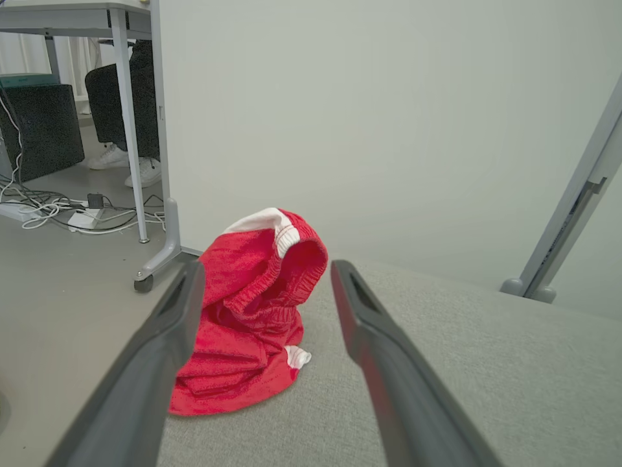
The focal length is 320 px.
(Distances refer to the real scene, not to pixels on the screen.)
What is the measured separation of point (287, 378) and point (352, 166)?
0.58 m

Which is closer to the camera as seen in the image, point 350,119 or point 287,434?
point 287,434

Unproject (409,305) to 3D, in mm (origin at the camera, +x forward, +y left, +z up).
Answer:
(408, -122, -91)

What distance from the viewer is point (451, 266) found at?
2.649 ft

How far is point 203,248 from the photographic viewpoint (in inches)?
38.74

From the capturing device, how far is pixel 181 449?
21.5 cm

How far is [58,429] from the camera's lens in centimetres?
50.2

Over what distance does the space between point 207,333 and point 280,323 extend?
63 millimetres

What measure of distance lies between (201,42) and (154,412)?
860mm

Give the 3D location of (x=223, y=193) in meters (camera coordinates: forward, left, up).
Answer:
(0.884, 0.248, 0.113)

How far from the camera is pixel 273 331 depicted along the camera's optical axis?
279mm

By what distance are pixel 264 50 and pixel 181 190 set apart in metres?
0.45

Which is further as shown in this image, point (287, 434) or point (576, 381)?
point (576, 381)

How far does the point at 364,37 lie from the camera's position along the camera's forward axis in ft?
2.17

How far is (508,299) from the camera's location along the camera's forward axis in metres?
0.47

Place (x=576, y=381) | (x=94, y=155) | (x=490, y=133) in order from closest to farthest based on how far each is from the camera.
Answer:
1. (x=576, y=381)
2. (x=490, y=133)
3. (x=94, y=155)

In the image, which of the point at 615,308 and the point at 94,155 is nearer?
the point at 615,308

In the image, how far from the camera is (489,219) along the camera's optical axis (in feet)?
2.45

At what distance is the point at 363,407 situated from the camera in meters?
0.27

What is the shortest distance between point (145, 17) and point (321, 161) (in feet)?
2.65

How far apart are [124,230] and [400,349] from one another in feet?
4.46

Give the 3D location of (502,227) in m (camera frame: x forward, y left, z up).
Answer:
(0.746, -0.421, 0.013)

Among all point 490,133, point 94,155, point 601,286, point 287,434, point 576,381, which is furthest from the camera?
point 94,155
